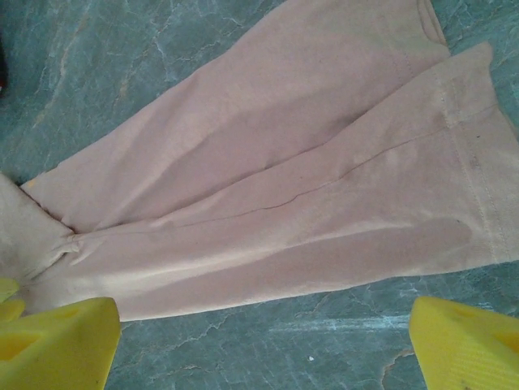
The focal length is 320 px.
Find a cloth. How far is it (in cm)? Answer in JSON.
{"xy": [337, 154], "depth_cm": 21.9}
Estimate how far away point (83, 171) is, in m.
0.361
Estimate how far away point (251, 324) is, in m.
0.272
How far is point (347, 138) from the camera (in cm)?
21.4
